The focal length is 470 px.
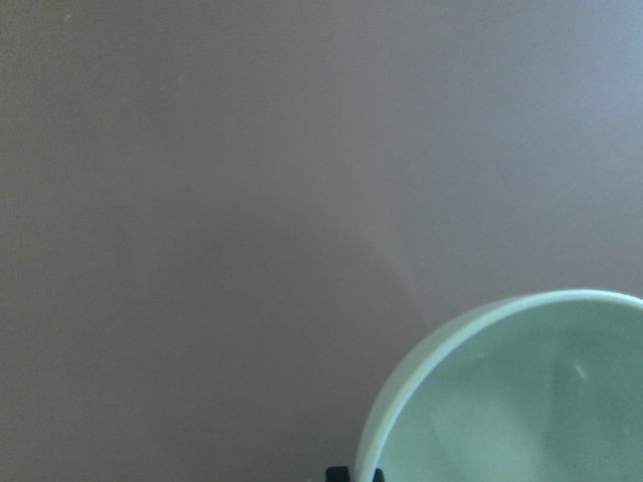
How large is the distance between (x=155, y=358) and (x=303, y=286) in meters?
0.09

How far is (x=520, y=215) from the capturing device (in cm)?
28.2

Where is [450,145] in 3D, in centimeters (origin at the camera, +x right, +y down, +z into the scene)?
(7.6, -5.8, 27.5)

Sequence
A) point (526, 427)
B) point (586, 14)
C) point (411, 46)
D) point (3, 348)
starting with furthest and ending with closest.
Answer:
point (586, 14) → point (411, 46) → point (3, 348) → point (526, 427)

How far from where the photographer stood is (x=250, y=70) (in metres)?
0.26

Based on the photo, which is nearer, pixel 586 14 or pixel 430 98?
pixel 430 98

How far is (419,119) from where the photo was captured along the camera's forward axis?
272 millimetres

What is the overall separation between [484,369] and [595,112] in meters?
0.20

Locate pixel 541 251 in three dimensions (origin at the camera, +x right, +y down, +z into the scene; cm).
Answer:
(13.3, 0.5, 28.4)

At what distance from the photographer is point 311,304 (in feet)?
0.84

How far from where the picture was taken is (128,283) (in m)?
0.24

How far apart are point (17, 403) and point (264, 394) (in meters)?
0.12

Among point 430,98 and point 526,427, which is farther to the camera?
point 430,98

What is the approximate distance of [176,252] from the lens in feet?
0.81

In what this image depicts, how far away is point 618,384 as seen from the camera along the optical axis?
0.621 feet

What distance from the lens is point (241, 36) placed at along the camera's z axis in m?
0.25

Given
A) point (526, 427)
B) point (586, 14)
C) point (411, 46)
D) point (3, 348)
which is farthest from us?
point (586, 14)

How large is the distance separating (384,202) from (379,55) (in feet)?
0.28

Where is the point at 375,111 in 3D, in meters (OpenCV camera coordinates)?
(0.030, -0.075, 0.267)

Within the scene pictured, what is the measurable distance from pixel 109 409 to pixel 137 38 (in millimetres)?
194

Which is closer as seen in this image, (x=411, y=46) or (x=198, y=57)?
(x=198, y=57)

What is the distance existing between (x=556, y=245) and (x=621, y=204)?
2.11 inches

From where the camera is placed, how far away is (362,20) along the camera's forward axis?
268 mm
